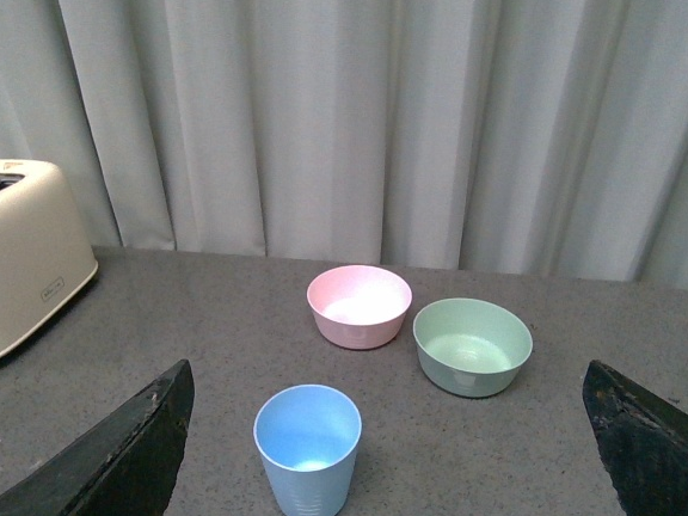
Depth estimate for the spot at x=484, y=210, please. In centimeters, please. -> 67.8
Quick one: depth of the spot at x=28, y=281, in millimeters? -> 527
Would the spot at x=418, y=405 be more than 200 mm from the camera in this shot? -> Yes
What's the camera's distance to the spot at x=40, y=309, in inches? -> 21.4
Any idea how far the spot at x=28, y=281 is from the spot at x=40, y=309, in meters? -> 0.038
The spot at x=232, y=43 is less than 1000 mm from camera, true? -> Yes
